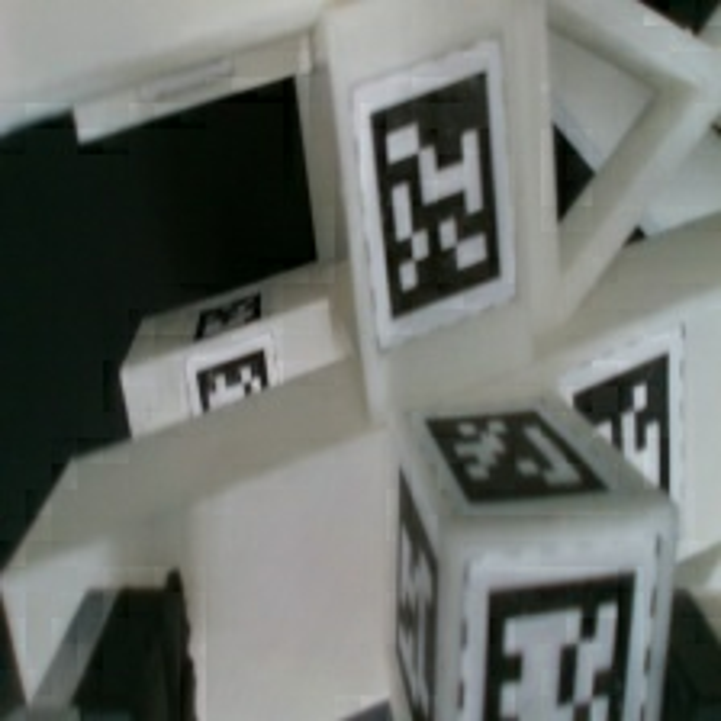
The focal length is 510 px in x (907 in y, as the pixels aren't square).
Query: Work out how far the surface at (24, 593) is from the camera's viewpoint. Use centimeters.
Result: 9.2 cm
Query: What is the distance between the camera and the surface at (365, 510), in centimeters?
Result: 9.5 cm
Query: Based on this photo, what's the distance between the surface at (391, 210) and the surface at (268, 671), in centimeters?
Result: 5.4 cm
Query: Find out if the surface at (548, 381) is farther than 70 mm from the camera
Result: Yes
